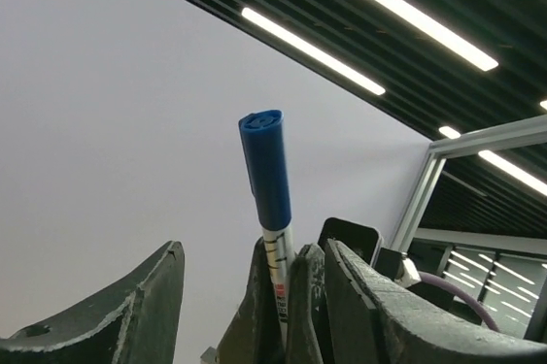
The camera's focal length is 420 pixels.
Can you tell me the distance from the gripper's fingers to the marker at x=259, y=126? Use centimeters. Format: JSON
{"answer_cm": 5.2}
